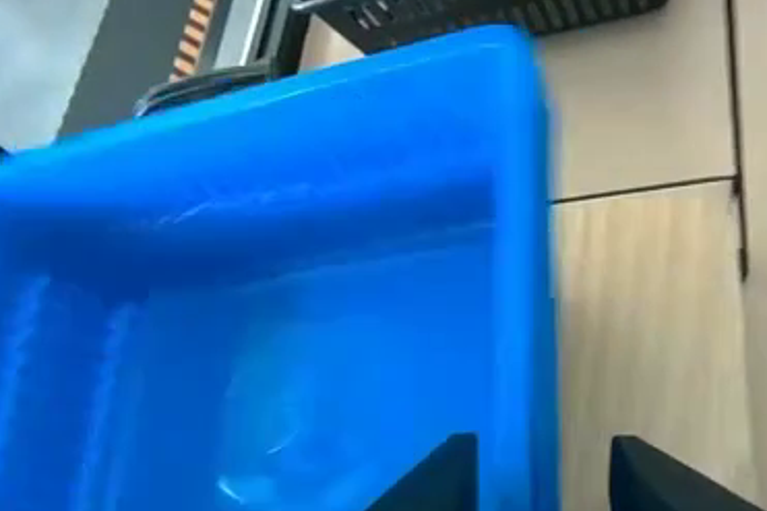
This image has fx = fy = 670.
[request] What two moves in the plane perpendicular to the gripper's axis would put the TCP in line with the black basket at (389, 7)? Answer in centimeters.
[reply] Shift 5.5 centimeters to the left and 9.7 centimeters up.
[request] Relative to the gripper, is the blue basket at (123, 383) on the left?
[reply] yes
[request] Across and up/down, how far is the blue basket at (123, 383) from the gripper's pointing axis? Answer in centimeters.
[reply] The alignment correction needed for the blue basket at (123, 383) in the tool frame is 12.7 centimeters to the left and 3.0 centimeters down.
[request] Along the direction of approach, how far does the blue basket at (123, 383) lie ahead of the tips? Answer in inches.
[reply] Roughly 4.0 inches ahead of the tips.
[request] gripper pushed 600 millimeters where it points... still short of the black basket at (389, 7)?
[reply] no
